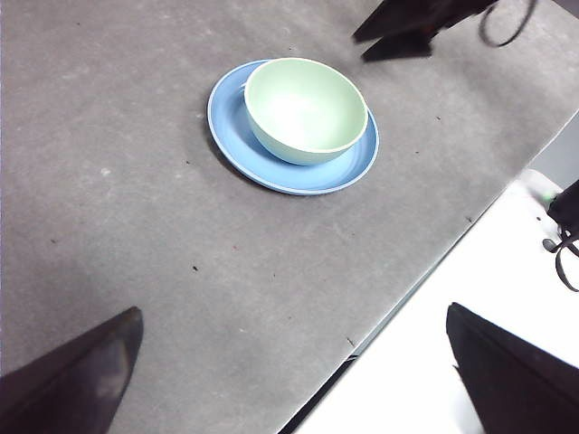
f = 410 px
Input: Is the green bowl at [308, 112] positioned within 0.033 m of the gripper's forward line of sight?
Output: yes
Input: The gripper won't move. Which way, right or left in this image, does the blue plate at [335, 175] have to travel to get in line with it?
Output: left
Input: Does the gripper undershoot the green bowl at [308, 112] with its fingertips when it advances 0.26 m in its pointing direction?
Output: yes
